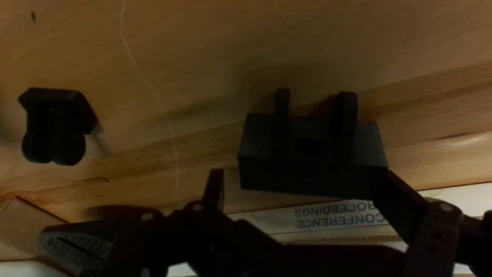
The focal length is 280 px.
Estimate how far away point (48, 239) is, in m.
0.23
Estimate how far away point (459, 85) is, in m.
0.14
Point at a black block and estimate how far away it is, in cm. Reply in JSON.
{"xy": [311, 174], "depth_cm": 14.7}
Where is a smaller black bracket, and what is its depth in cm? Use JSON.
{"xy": [58, 125], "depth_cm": 17.3}
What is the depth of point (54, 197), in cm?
28.2
